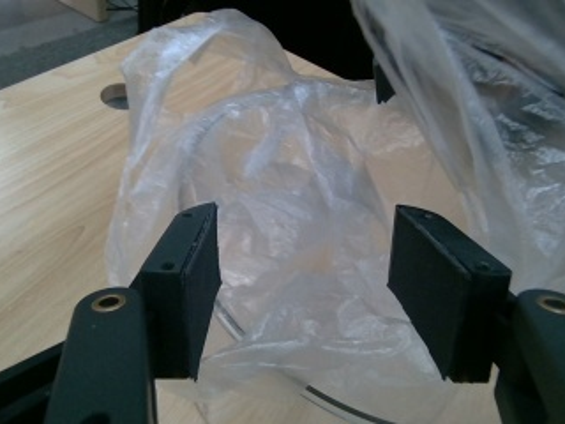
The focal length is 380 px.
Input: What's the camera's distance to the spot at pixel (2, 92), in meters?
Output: Around 0.368 m.
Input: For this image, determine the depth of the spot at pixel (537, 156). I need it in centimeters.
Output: Around 16.2 cm.
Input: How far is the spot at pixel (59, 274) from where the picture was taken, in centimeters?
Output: Around 26.5 cm.
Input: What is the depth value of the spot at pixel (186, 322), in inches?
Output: Around 2.9 in.
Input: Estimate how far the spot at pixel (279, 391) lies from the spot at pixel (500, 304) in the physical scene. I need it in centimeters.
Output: Around 21.0 cm.
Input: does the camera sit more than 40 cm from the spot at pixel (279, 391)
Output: No.
